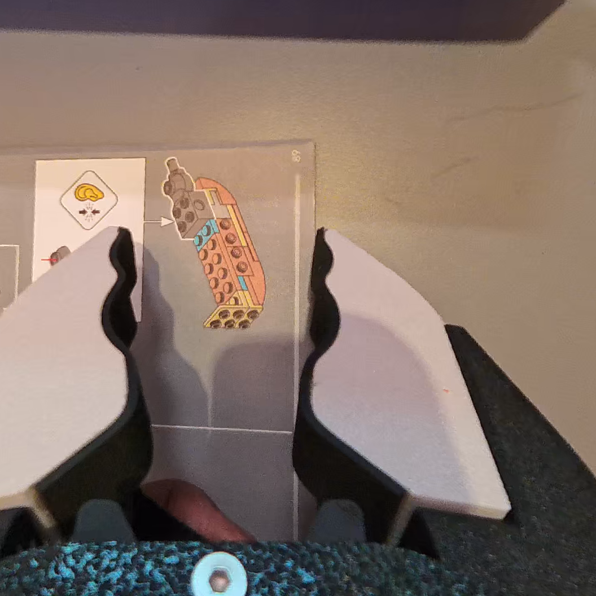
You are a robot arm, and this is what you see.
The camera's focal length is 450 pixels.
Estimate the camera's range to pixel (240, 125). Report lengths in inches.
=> 5.9 inches
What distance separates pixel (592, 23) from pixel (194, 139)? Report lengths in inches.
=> 5.1 inches
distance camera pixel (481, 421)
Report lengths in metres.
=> 0.079 metres
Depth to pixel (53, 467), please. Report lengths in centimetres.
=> 6.0 centimetres
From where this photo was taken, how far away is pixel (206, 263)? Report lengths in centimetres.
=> 14.8 centimetres
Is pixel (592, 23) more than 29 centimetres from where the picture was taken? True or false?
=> false
